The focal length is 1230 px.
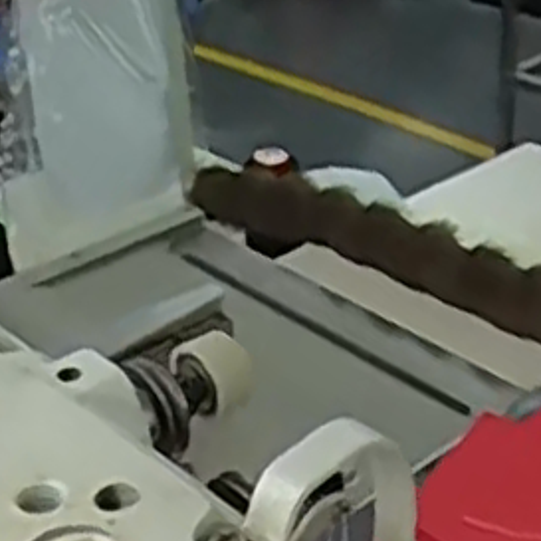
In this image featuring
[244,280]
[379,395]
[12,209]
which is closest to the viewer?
[379,395]

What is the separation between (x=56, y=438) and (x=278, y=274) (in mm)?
593

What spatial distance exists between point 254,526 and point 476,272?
57.3cm

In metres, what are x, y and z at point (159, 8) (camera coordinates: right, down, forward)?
(-0.090, -0.213, 1.013)

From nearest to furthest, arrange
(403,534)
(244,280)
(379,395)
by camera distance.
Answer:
(403,534), (379,395), (244,280)

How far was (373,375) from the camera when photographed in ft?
2.382

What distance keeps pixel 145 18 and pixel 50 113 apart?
0.358 feet

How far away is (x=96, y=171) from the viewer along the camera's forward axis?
103.6cm

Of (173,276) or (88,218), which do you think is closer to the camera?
(173,276)

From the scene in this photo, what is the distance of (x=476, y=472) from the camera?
2.009ft

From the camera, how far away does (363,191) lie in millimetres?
1455

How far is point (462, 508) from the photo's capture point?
1.940 ft

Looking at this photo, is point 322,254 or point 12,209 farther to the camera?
point 12,209

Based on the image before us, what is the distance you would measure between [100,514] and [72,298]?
1.887 feet

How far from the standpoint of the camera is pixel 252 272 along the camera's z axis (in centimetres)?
82.6

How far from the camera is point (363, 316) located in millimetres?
778

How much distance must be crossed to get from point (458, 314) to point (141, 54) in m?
0.385

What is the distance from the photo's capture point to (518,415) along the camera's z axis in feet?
2.175

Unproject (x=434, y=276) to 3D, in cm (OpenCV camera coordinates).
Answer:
(10.7, 0.4, 79.6)

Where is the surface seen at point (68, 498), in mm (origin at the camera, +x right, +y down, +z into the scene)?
(-37, 41, 224)

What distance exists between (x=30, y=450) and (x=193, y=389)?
6.0 centimetres

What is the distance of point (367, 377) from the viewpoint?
727mm

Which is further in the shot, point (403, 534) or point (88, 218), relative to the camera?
point (88, 218)
